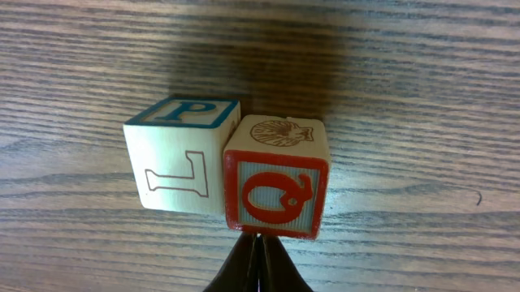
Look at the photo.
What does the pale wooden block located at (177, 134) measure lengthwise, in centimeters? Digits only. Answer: 4.0
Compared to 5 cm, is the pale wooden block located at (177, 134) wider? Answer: no
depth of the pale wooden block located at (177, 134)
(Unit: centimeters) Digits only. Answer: 7.4
